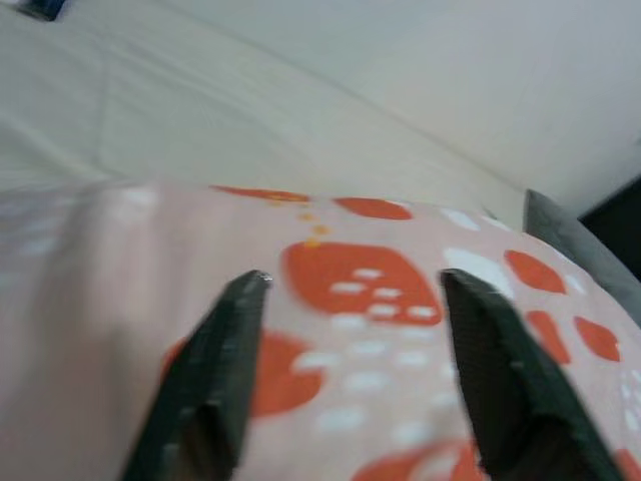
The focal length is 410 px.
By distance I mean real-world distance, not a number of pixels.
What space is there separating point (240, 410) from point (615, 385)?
26.3 centimetres

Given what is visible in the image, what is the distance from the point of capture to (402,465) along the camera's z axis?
0.155m

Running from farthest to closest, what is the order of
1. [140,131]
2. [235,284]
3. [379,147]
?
[379,147]
[140,131]
[235,284]

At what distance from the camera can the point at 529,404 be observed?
0.069 metres

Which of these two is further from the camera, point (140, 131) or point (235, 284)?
point (140, 131)

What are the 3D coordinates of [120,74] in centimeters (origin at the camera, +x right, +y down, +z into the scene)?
(-27.0, -22.2, 53.8)

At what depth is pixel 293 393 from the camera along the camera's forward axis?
0.508ft

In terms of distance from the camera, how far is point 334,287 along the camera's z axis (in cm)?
19.4

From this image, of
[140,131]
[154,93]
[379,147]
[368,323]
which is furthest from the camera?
[379,147]

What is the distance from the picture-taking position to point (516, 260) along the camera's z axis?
0.292 m

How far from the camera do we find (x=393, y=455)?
0.515 ft

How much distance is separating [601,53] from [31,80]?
3.626ft

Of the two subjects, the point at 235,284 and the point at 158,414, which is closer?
the point at 158,414

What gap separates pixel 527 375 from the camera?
2.88 inches

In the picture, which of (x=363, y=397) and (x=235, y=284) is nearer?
(x=235, y=284)

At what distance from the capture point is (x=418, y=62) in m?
0.887

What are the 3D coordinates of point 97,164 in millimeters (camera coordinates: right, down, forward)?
(-235, -80, 422)

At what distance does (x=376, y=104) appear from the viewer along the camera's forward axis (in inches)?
37.16

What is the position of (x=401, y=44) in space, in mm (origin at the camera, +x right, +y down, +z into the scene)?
(163, -415, 856)

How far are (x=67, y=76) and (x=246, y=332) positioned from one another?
0.548 m

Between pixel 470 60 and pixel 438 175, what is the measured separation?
0.270 m

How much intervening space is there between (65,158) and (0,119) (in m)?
0.073
